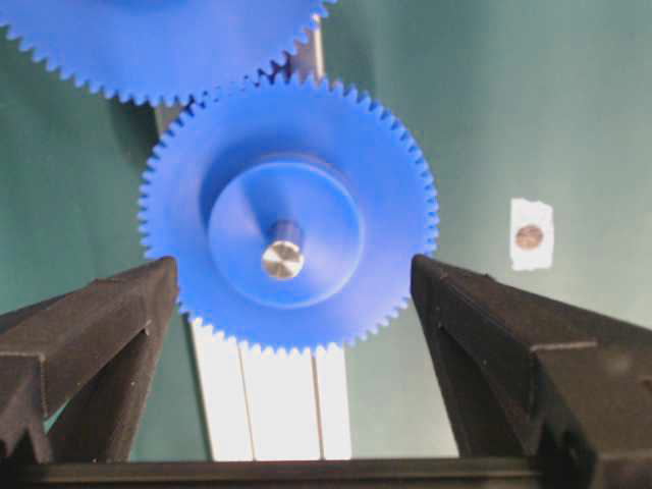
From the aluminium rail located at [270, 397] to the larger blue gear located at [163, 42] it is 157 millimeters.
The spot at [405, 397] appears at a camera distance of 310 millimeters.
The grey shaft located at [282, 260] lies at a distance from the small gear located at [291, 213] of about 16 millimeters.
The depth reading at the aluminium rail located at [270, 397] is 285 millimeters.
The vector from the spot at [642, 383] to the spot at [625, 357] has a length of 5 millimeters.
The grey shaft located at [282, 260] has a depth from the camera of 186 millimeters.
